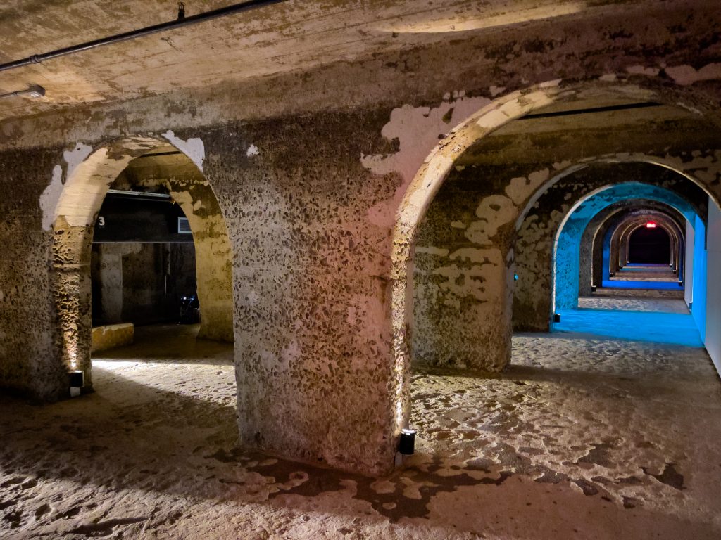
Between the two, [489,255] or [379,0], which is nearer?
[379,0]

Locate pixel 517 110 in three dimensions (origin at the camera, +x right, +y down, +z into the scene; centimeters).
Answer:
(97, -99, 313)

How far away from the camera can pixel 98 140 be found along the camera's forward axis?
4355mm

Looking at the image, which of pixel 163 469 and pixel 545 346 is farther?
pixel 545 346

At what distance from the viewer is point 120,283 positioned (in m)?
10.0

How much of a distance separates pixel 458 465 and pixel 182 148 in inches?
123

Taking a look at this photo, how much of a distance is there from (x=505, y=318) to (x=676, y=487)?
2.89 meters

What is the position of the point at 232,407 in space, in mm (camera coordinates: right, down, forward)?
(-1215, 1302, 4797)

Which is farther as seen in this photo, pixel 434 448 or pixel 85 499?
pixel 434 448

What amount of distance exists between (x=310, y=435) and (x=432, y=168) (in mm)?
2019

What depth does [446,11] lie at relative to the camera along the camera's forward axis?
263 centimetres

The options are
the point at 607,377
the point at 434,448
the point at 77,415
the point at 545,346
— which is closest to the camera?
the point at 434,448

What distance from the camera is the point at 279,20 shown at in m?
2.81

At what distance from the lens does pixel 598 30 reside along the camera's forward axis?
104 inches

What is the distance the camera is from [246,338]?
149 inches

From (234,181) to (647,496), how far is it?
3447 mm

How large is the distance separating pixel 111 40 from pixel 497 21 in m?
2.22

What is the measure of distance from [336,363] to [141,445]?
69.3 inches

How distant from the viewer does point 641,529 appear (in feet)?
9.09

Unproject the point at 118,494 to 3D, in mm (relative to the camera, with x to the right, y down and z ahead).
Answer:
(-1516, 1410, 3180)

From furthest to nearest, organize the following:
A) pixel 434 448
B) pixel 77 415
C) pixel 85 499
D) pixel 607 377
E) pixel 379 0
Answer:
pixel 607 377, pixel 77 415, pixel 434 448, pixel 85 499, pixel 379 0

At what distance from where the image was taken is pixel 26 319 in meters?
5.01

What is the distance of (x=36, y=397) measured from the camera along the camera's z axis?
4980mm
